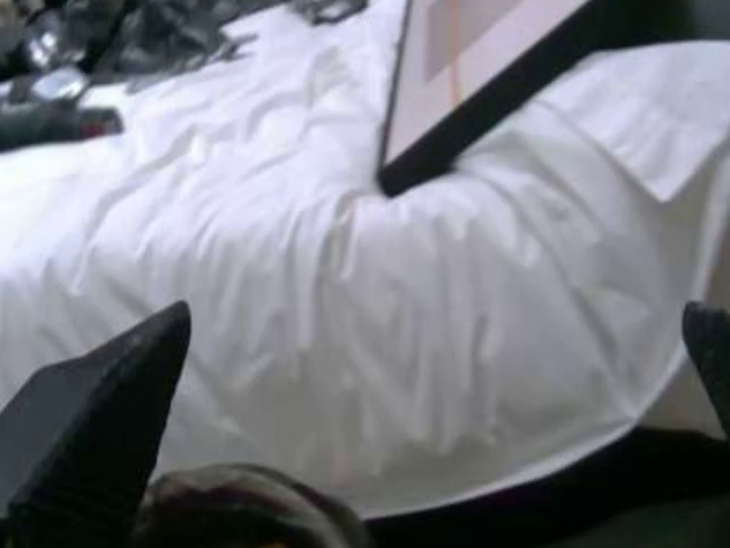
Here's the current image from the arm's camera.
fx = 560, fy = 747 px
the point at [369, 330] depth (from camera): 49.5 cm
the point at [159, 182] to the point at [471, 441] depth separation: 13.9 cm
distance from camera to the point at [642, 8]: 45.1 cm
the point at [262, 293] camera depth: 51.6 cm
camera depth of the point at [5, 170]: 71.8 cm
direct distance the point at [535, 351]–the point at [159, 182]: 42.5 cm
lens-to-point at [535, 351] distance: 44.9 cm
